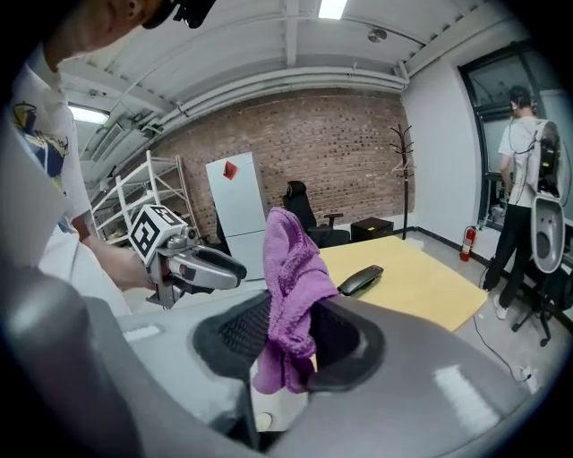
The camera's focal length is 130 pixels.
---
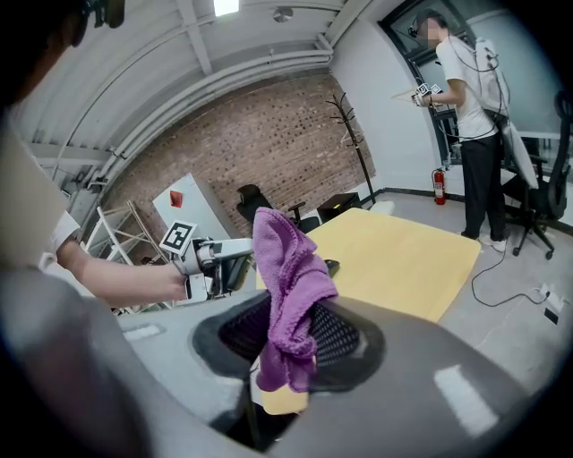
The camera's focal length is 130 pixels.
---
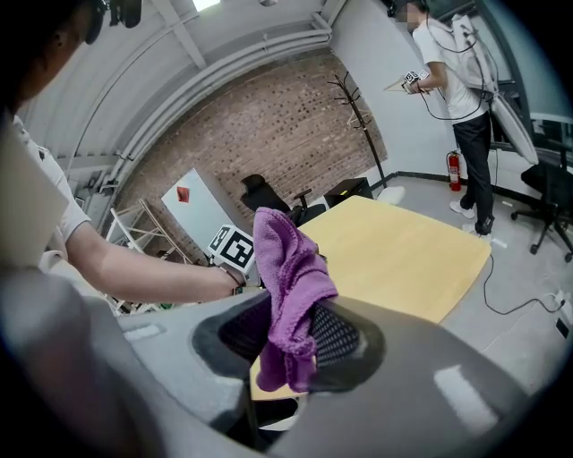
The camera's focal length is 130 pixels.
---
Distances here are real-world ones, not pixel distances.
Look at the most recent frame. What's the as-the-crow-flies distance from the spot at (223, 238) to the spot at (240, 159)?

180 cm

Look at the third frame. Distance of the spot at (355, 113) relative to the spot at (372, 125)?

76 cm

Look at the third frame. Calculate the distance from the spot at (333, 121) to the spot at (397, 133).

101 cm

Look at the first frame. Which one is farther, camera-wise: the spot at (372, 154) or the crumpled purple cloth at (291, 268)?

the spot at (372, 154)

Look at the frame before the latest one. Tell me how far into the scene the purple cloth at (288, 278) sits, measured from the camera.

9 cm

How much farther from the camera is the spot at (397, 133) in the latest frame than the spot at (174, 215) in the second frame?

37 cm

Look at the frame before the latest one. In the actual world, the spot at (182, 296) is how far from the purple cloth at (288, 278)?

23 cm

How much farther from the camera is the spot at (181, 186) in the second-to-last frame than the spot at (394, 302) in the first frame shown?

75 cm

